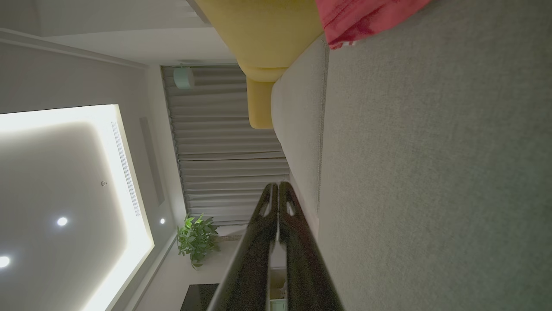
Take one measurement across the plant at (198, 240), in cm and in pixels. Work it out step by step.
Real size ≈ 55.5 cm
Edge pixels: (178, 243), (214, 239)
Size in pixels = √((214 - 178)² + (243 - 239)²) = 36 px
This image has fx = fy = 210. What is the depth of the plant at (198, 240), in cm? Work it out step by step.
Depth = focal length · real size / size in pixels = 210 · 55.5 / 36 = 323.8 cm
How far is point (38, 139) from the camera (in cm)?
180.6
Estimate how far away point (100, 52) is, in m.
2.096
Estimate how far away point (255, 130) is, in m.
3.648
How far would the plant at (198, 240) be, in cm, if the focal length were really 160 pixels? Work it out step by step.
Depth = focal length · real size / size in pixels = 160 · 55.5 / 36 = 246.7 cm
